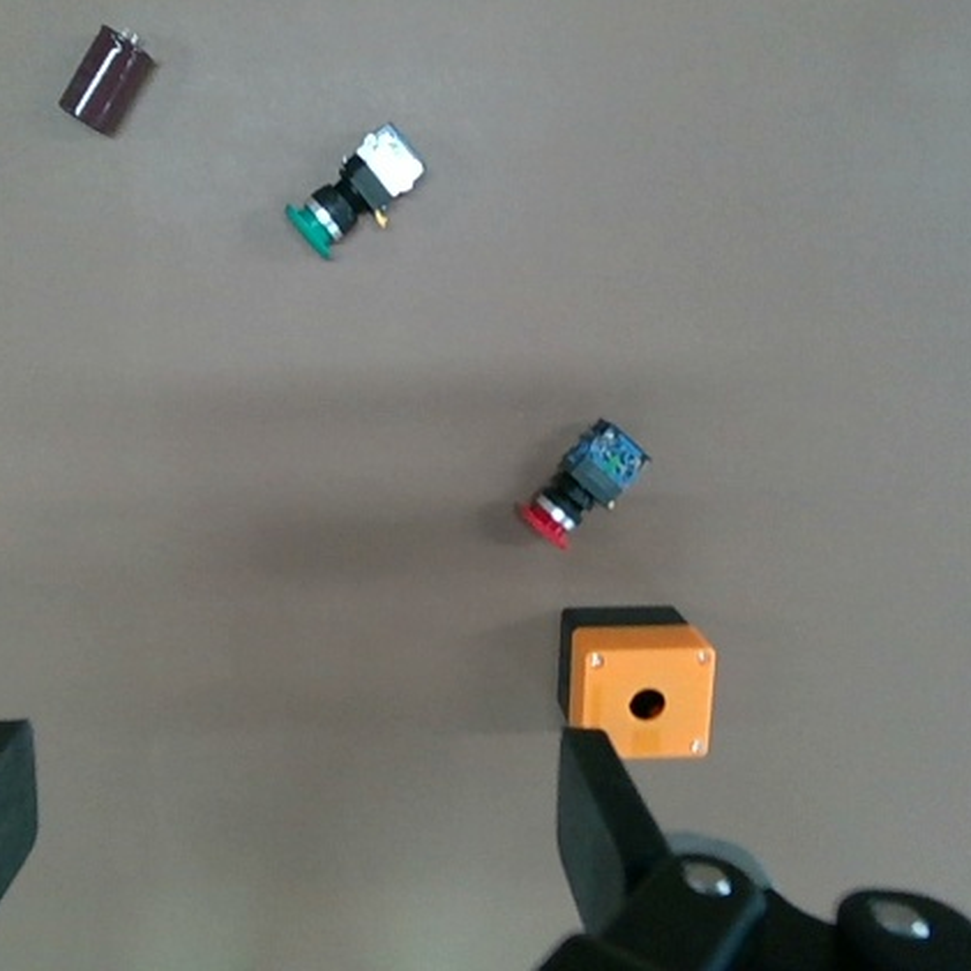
How far to the side of the end effector does the orange box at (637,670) lie?
Estimate: 0.18 metres right.
How far to the side of the end effector does the dark cylinder at (114,70) lie?
Estimate: 0.12 metres left.
The dark cylinder at (114,70) — how far ahead of the fingertips along the approach axis?
0.35 metres or so.
Would you say the end effector should go up or down, in its camera view, to point directly at the dark cylinder at (114,70)?
It's up.
How much does the wrist need to advance for the fingertips to be even with the orange box?
The orange box: 0.35 metres.
